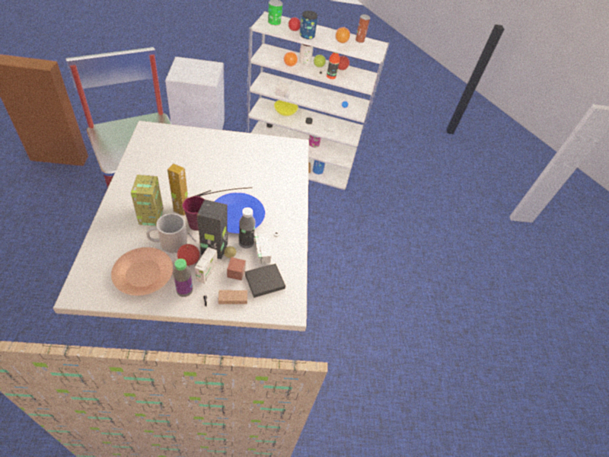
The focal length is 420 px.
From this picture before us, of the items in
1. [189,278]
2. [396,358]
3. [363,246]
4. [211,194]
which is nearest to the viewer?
[189,278]

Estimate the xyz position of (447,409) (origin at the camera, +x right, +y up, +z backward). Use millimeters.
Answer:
(688, -866, -2015)

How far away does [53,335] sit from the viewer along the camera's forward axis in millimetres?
2001

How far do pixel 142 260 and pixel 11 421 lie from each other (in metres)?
1.080

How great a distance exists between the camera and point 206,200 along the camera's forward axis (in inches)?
49.87

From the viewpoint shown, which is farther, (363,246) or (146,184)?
(363,246)

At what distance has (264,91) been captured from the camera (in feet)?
8.401

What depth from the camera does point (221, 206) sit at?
1.258 meters

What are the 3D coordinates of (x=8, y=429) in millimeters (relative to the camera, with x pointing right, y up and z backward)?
(-1213, -826, -1725)

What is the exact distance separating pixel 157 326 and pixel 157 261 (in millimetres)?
902

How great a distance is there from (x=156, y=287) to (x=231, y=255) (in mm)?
244

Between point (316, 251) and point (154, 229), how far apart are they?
4.404ft

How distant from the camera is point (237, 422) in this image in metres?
1.153

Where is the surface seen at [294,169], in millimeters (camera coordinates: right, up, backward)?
(-39, 239, -1702)

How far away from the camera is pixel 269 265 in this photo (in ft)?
4.445

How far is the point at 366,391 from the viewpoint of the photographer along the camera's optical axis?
202.2 centimetres

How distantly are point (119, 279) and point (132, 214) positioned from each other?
0.906ft

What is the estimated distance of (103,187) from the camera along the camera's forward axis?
264.7 cm

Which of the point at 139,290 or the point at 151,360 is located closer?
the point at 151,360

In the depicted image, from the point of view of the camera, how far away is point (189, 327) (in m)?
2.117

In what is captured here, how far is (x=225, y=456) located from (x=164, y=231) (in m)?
0.804

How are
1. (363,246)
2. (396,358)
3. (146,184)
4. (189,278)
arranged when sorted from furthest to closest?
(363,246), (396,358), (146,184), (189,278)
